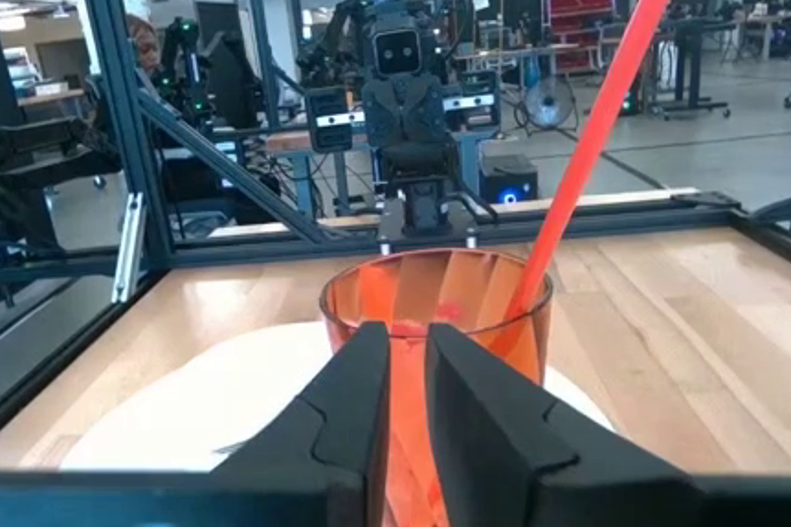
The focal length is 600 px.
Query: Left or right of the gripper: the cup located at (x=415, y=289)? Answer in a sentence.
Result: From the hand's current position, the cup located at (x=415, y=289) is to the right.
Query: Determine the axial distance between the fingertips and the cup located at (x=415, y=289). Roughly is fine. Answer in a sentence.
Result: The forward offset of the cup located at (x=415, y=289) from the gripper's fingertips along the tool axis is 14 centimeters.
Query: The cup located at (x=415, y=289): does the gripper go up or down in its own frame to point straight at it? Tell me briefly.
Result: It's down.
